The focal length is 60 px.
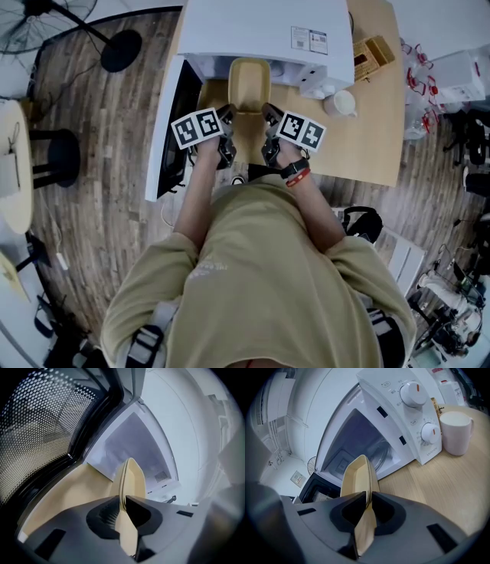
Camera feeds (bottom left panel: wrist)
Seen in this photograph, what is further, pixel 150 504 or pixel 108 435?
pixel 108 435

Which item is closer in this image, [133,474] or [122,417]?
[122,417]

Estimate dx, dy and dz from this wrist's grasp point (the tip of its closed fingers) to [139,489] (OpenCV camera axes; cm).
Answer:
(5.1, 2.9, 8.4)

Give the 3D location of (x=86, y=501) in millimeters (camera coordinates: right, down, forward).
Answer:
(-110, 108, 144)

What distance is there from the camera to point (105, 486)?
0.23 meters

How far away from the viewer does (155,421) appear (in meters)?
0.11

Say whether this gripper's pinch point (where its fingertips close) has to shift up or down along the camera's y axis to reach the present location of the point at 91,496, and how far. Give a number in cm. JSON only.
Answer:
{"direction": "down", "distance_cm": 4.6}

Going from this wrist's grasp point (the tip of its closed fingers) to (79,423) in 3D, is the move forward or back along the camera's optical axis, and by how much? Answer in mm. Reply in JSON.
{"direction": "back", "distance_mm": 46}

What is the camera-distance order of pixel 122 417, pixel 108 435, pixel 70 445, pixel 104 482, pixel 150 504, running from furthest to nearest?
pixel 104 482 > pixel 108 435 > pixel 122 417 > pixel 70 445 > pixel 150 504

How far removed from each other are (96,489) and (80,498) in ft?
0.22

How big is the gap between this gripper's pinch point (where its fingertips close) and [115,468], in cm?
13.2

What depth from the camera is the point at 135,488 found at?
0.20m

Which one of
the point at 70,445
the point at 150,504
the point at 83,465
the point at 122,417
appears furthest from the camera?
the point at 83,465

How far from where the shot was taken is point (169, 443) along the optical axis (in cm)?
13.6

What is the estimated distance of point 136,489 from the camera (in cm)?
19.6

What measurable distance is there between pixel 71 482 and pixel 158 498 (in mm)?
398

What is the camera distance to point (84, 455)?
0.14 metres

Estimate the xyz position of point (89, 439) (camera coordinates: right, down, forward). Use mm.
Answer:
(-70, -56, 104)

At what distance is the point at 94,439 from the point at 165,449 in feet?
0.66

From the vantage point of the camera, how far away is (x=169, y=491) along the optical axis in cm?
23.2

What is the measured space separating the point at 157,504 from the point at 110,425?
17.6cm

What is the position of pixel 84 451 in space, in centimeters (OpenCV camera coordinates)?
(-9.1, -3.7, 12.1)

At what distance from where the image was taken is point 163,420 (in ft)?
0.34

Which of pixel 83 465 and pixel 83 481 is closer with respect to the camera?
pixel 83 481

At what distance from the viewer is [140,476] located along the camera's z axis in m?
0.21

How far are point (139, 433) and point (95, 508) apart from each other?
18.0cm

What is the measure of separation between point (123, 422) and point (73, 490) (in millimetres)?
235
